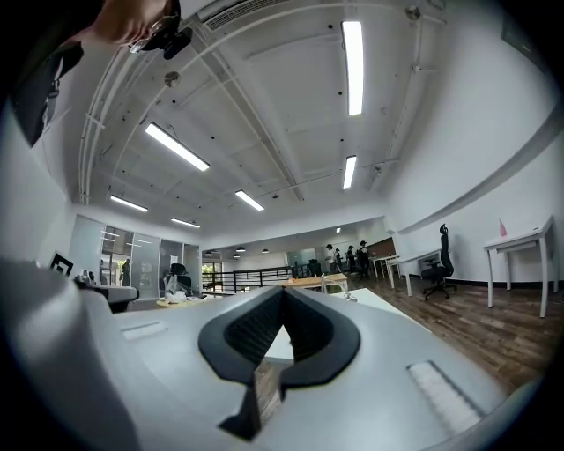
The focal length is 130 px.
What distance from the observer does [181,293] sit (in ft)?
4.079

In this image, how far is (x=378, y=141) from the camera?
2.317 m

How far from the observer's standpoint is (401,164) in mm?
2422

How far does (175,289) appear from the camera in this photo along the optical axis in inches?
59.12

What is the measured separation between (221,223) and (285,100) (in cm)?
538.8

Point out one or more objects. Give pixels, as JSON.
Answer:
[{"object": "lamp", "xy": [324, 284]}]

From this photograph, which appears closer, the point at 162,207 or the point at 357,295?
the point at 357,295

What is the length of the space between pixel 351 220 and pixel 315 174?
1875 mm

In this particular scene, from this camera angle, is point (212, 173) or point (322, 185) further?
point (322, 185)

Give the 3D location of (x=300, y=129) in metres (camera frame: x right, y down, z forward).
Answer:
(0.270, -1.753, 2.213)

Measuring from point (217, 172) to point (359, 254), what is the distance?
216.31 inches

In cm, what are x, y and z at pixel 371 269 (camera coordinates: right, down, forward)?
(361.3, 202.2, 485.6)

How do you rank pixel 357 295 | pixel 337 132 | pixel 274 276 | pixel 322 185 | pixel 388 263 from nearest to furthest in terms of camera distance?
1. pixel 357 295
2. pixel 337 132
3. pixel 388 263
4. pixel 322 185
5. pixel 274 276

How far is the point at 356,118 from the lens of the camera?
189.8 cm

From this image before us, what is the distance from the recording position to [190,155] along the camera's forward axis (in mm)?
1694

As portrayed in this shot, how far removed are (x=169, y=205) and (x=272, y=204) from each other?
4.243 m

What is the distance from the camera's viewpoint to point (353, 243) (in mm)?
5083

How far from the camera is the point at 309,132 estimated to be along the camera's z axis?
2293mm
